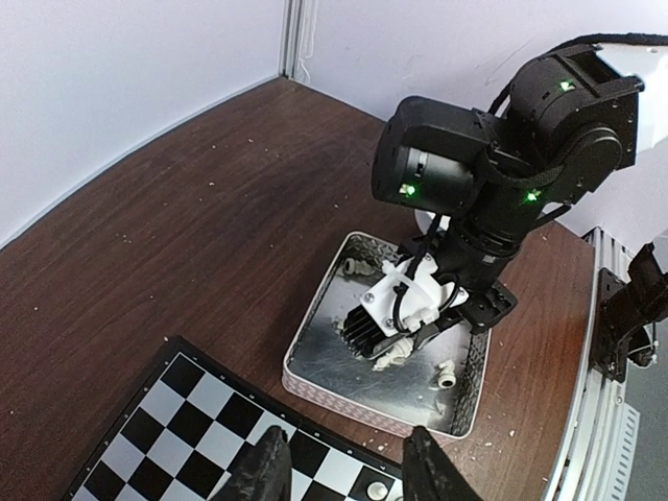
Question: Which is closest to the camera between point column 542, row 128 and point column 50, row 255?
Answer: point column 542, row 128

Question: Checking: how far is point column 194, row 233 from my camera right now, in centimeters?
Answer: 39.2 centimeters

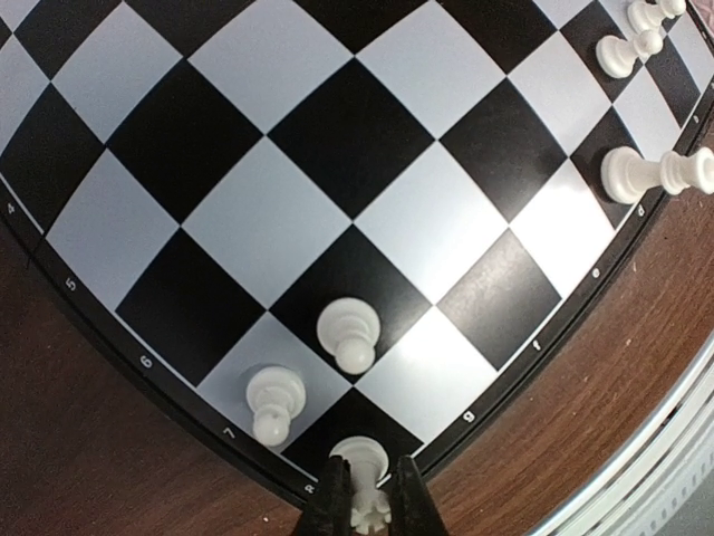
Question: Which is closest to the camera between point column 386, row 399 and point column 497, row 456?
Answer: point column 386, row 399

Question: Checking: how far is point column 74, row 505 from my camera right now, in centimeters?
Answer: 10.9 centimeters

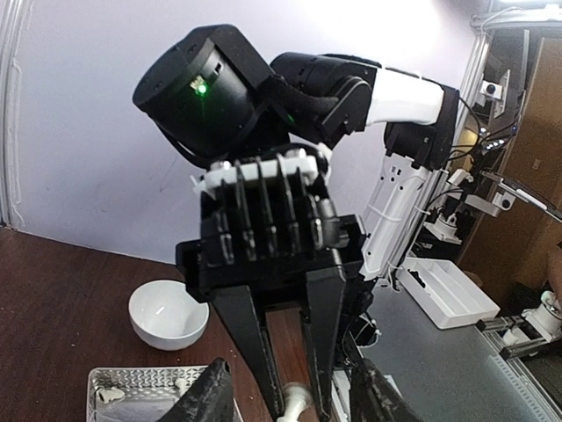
Question: Which is closest to the camera between point column 507, row 338 and point column 262, row 122?
Answer: point column 262, row 122

Question: Checking: how far is point column 355, row 239 from my camera right now, in centimeters?
Answer: 15.5 centimeters

